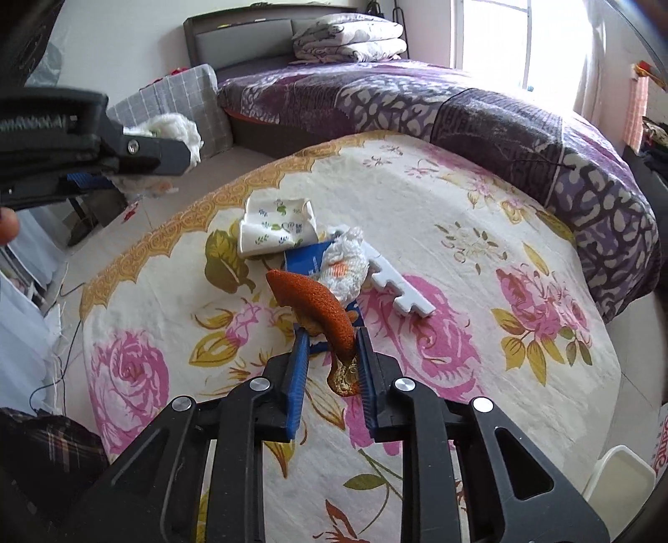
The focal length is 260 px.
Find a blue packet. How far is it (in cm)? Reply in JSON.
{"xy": [305, 259], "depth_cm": 24.5}
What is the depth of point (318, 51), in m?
1.235
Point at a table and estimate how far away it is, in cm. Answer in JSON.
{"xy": [480, 234], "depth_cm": 26.4}
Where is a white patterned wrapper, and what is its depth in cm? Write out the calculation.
Pixel: (276, 228)
Edge pixels: (239, 226), (314, 215)
Size in pixels = sqrt((314 - 239)**2 + (226 - 215)**2) = 76 px
Actual size ~ 7.7 cm
Depth = focal length * actual size / size in pixels = 260 * 7.7 / 76 = 26.3 cm
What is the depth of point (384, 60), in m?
1.330
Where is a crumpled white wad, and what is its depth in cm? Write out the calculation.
Pixel: (345, 263)
Edge pixels: (329, 246), (365, 280)
Size in pixels = sqrt((365 - 329)**2 + (280 - 246)**2) = 50 px
Actual size ~ 4.2 cm
Depth = focal length * actual size / size in pixels = 260 * 4.2 / 50 = 21.8 cm
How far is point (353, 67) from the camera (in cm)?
99.7
